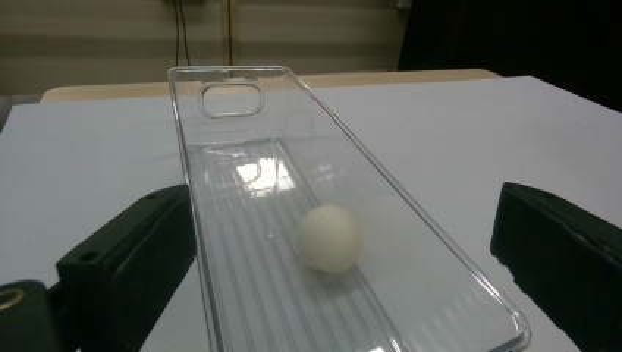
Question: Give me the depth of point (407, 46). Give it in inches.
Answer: 54in

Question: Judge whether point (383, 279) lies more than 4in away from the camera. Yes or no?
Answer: yes

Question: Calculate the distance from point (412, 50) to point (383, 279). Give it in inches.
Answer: 54in

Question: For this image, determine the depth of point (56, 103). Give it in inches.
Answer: 13in

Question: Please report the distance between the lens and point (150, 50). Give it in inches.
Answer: 50in

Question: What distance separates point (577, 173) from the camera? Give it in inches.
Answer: 13in

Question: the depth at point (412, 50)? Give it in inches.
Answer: 54in

